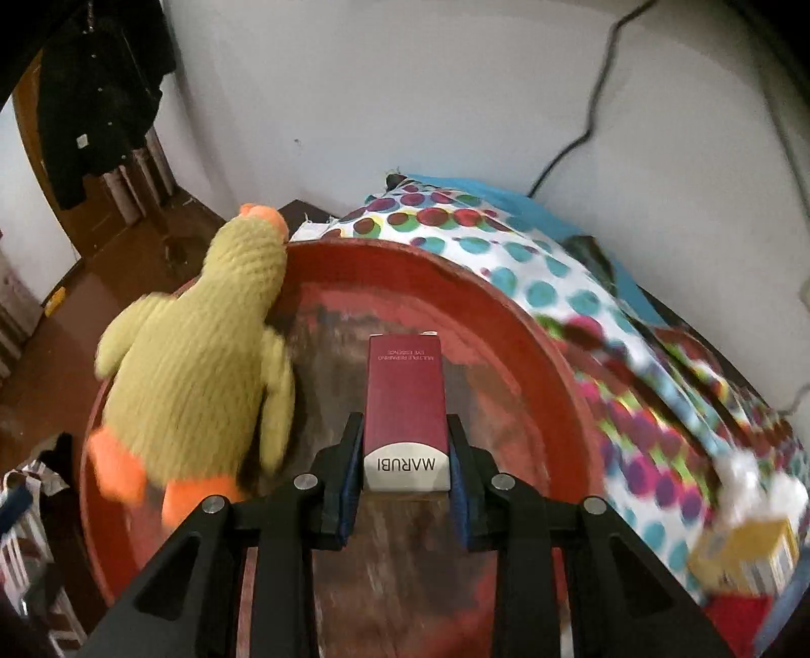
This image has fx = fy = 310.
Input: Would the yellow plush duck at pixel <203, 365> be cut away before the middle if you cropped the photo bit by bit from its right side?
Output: no
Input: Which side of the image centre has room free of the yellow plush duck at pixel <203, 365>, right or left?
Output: right
